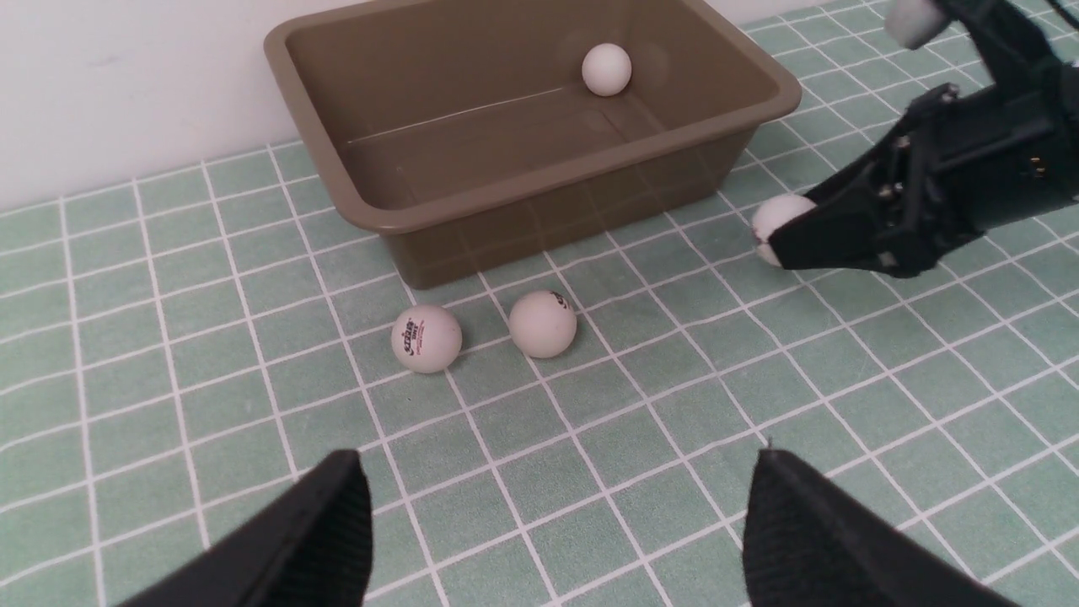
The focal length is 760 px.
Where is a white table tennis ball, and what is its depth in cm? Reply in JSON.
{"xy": [541, 314], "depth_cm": 42.8}
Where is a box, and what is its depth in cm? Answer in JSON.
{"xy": [485, 163], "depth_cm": 56.9}
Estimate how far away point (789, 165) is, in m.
0.59
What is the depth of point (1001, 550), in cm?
38.5
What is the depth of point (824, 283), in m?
0.50
